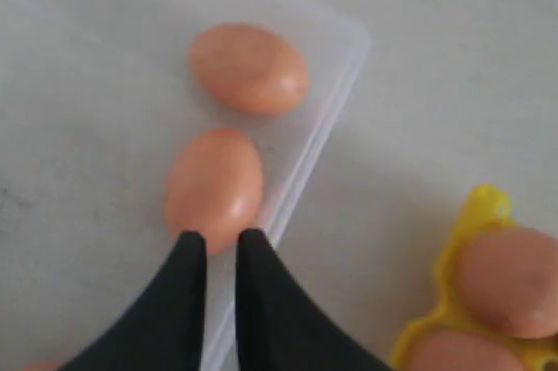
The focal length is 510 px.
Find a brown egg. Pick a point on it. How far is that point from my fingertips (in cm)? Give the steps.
Where the fingertips would meet: at (220, 267), depth ≈ 12.0 cm
Brown egg: at (248, 68), depth ≈ 22.1 cm
Forward = object depth − fingertip depth = 22.1 − 12.0 = 10.1 cm
Right of the fingertips ≈ 1.2 cm
Down from the fingertips ≈ -5.9 cm
Total distance = √(forward² + right² + down²) = √(10.1² + 1.2² + (-5.9)²) = 11.8 cm
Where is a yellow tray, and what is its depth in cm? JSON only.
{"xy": [487, 208], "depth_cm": 22.7}
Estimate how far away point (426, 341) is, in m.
0.20
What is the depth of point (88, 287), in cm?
23.5
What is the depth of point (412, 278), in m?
0.24
